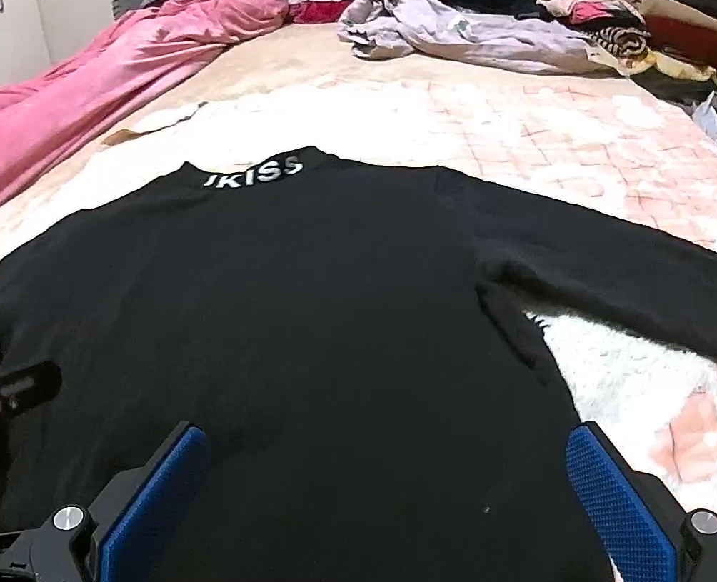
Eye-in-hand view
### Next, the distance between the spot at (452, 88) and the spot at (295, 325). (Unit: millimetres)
Approx. 545 mm

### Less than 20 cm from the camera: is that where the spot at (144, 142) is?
Nope

